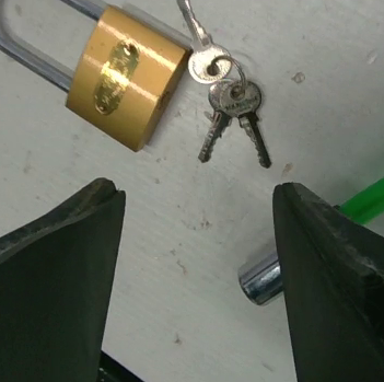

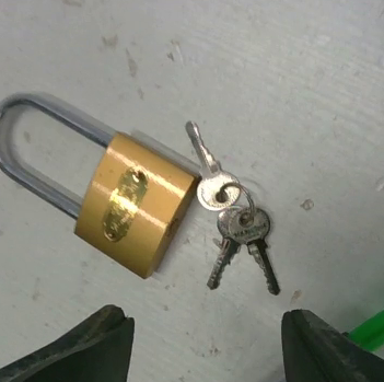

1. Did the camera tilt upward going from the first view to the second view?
Yes
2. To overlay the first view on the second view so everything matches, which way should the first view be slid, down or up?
Down
